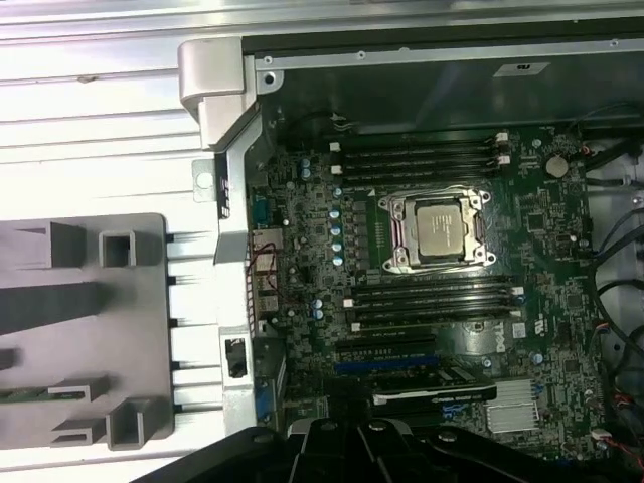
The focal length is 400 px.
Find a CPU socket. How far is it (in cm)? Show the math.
Position in the image: (437, 223)
Endpoints: (391, 233), (482, 227)
Apparent span = √((482 - 391)² + (233 - 227)²) = 91 px
Actual span ≈ 8.1 cm
Distance from the camera = focal length × actual span / apparent span = 400 × 8.1 / 91 = 35.6 cm
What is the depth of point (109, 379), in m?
0.362
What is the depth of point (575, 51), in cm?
21.5
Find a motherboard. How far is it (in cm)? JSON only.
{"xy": [419, 262], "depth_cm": 35.3}
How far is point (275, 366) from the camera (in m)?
0.283
